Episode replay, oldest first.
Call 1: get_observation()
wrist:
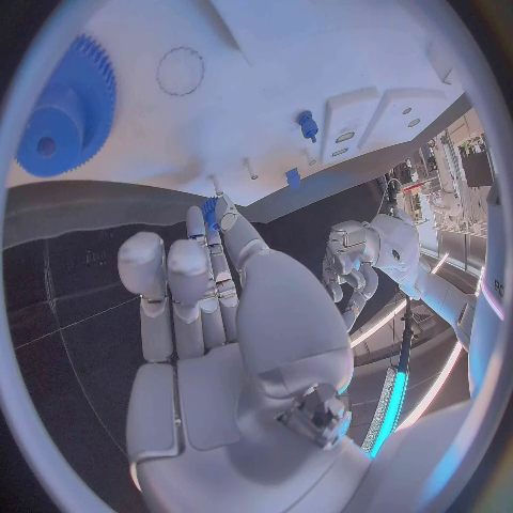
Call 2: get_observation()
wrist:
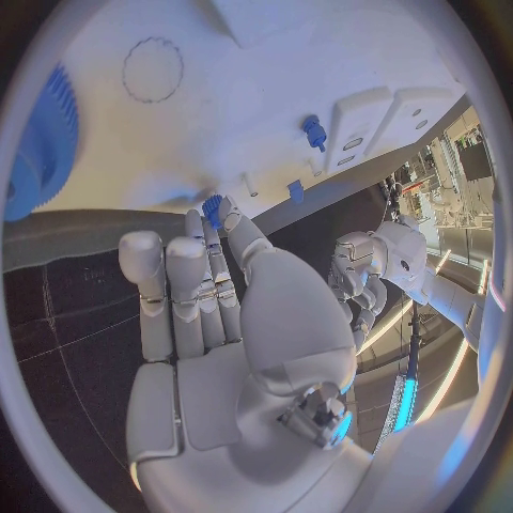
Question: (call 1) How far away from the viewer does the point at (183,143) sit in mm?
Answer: ~98 mm

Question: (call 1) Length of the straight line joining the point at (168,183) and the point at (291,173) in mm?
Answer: ~189 mm

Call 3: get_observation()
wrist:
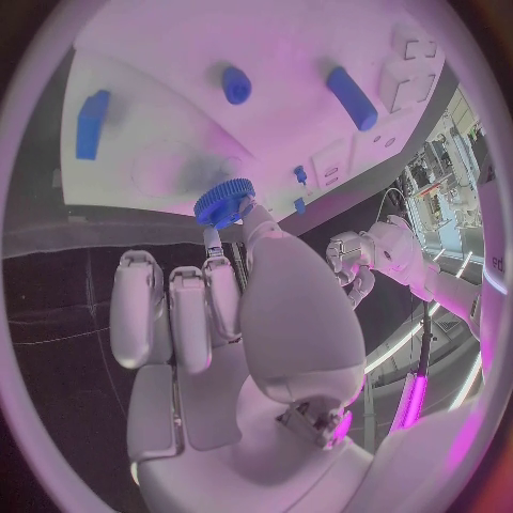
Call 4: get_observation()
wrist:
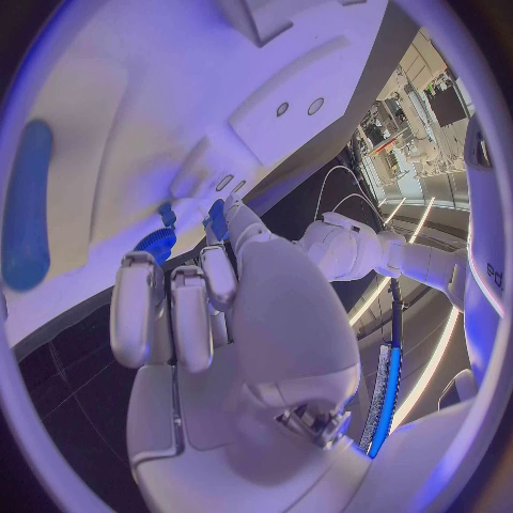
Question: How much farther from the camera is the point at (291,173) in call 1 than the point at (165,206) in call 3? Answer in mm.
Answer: 74 mm

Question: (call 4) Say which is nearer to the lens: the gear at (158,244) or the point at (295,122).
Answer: The point at (295,122)

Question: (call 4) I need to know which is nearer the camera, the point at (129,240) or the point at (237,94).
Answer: The point at (237,94)

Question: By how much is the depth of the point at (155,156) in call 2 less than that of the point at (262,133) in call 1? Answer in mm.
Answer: 50 mm

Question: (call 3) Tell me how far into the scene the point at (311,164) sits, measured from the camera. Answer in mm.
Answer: ~188 mm

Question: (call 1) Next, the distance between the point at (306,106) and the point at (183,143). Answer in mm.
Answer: ~109 mm

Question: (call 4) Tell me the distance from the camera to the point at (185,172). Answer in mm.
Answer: ~108 mm

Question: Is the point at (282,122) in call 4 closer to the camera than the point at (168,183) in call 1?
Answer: Yes

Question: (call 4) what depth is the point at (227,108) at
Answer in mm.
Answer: ~80 mm

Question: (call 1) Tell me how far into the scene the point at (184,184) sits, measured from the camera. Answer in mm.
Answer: ~157 mm

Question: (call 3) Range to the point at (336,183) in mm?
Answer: ~270 mm

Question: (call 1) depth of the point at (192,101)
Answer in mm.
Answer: ~67 mm

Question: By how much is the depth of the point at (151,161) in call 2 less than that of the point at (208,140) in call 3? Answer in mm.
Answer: 29 mm

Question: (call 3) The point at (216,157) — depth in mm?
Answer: ~125 mm

